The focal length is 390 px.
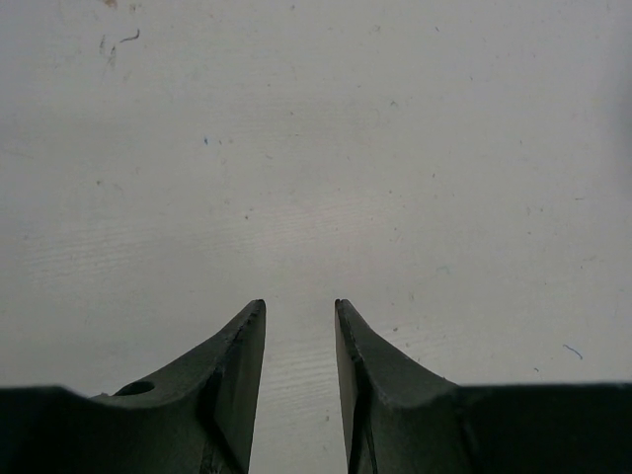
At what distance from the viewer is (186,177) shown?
0.274 meters

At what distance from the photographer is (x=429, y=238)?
0.321 m

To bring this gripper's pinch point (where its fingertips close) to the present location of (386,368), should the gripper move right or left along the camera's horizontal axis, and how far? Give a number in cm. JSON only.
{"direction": "right", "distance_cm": 2.2}

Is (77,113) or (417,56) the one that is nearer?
(77,113)

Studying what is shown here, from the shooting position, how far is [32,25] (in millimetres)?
259

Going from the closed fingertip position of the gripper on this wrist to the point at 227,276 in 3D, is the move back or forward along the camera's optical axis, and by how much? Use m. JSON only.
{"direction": "forward", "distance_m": 0.127}

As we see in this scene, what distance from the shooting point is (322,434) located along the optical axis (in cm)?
28.1

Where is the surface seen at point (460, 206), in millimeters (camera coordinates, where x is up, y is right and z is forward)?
(29, 120, 333)

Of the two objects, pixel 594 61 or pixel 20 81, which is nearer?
pixel 20 81

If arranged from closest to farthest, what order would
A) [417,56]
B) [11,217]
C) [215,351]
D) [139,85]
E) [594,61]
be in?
[215,351]
[11,217]
[139,85]
[417,56]
[594,61]

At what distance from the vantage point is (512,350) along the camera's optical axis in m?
0.332

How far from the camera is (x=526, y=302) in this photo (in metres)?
0.341

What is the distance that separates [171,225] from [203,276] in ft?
0.139

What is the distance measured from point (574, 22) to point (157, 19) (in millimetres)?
402

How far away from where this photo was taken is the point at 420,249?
0.318 m

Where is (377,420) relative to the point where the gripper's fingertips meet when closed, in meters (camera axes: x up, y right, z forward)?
(0.000, 0.016, -0.097)

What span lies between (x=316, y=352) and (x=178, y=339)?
0.098m

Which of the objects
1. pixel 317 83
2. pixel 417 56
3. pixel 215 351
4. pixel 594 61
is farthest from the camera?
pixel 594 61

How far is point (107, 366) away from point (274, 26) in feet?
0.914

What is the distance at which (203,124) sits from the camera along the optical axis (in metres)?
0.281

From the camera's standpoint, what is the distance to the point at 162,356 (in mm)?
258

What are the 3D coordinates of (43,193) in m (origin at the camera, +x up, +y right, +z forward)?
(0.031, -0.182, 0.249)

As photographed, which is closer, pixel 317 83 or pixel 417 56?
pixel 317 83

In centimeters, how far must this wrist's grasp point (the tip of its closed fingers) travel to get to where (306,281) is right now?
14.2

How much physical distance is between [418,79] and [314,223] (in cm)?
16.1

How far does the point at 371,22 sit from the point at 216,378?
1.107 ft

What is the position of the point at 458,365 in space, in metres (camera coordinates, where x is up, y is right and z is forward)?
(-0.104, 0.112, 0.316)
